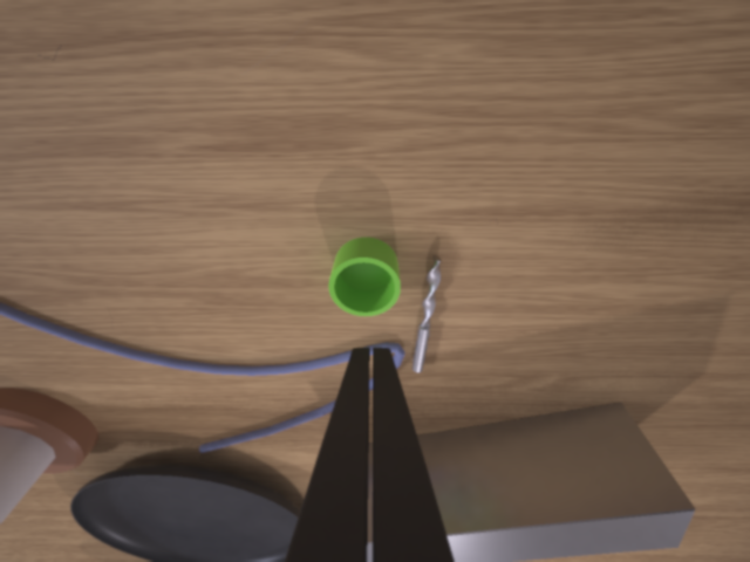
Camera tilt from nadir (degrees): 34
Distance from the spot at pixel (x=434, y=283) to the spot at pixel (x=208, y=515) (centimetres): 37
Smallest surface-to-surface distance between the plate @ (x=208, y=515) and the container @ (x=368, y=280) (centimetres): 22
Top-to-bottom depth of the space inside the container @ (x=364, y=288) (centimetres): 2
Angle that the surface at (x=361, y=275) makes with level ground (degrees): 0
